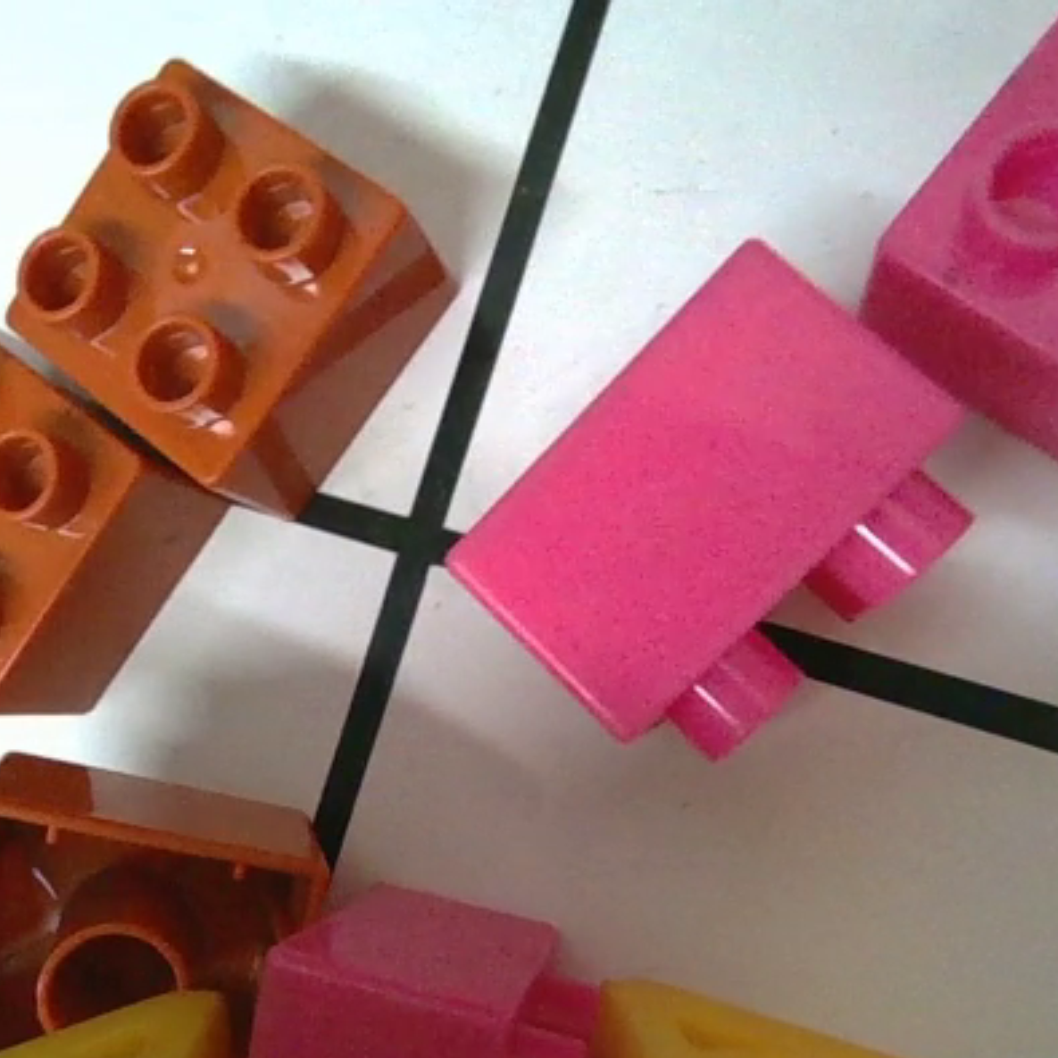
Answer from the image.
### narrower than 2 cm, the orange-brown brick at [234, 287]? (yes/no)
no

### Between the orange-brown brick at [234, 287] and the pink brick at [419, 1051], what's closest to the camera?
pink brick

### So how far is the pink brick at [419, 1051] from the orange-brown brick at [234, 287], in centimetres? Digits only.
6.9

